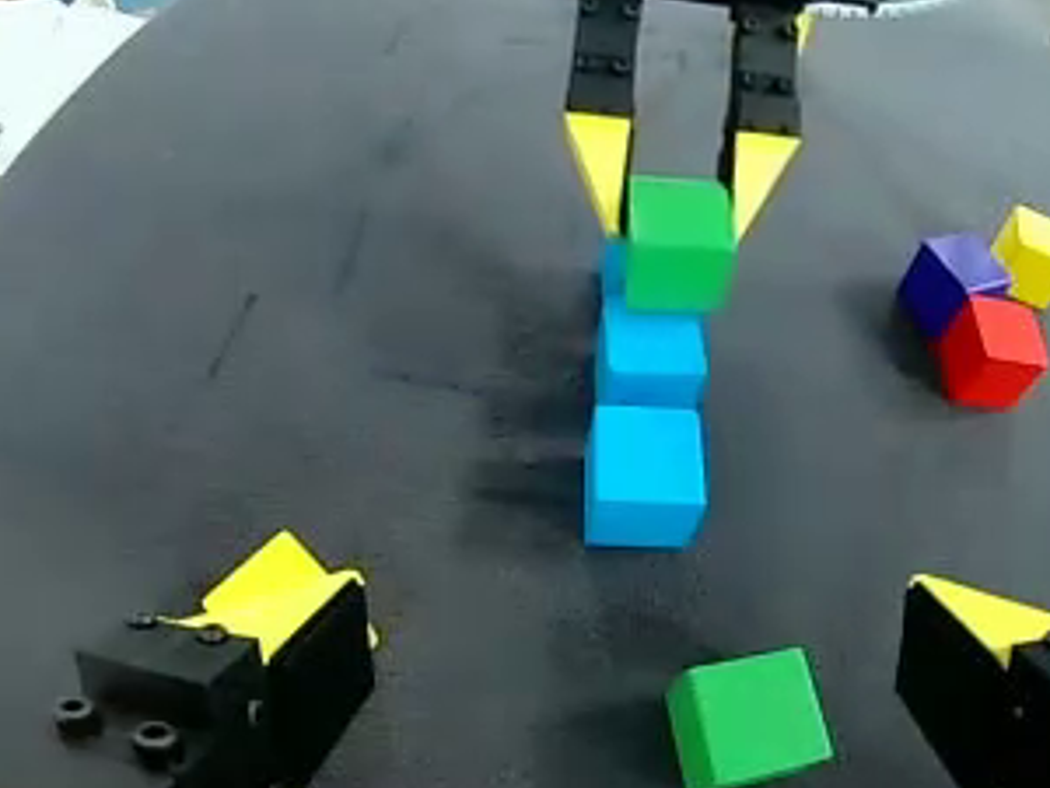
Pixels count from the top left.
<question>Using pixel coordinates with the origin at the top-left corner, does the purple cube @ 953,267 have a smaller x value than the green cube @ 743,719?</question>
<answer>No</answer>
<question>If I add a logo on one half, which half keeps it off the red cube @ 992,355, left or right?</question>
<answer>Left</answer>
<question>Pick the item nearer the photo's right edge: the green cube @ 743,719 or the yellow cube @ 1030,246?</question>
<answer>The yellow cube</answer>
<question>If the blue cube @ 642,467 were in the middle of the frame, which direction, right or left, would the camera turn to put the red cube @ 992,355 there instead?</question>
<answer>Right</answer>
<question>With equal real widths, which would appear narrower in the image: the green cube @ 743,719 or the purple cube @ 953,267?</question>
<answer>The purple cube</answer>
